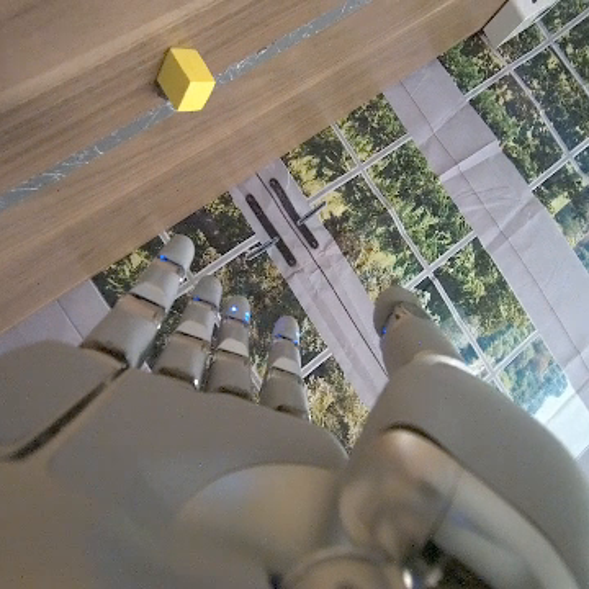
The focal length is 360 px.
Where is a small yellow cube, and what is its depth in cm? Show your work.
Pixel: (185, 79)
Opposite edges: (164, 93), (205, 65)
Size in the image = √((205 − 164)² + (93 − 65)²) = 50 px
Actual size ≈ 3.3 cm
Depth = focal length × actual size / size in the image = 360 × 3.3 / 50 = 23.8 cm
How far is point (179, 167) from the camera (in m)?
0.393
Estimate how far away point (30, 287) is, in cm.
41.0
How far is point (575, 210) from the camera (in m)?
0.693
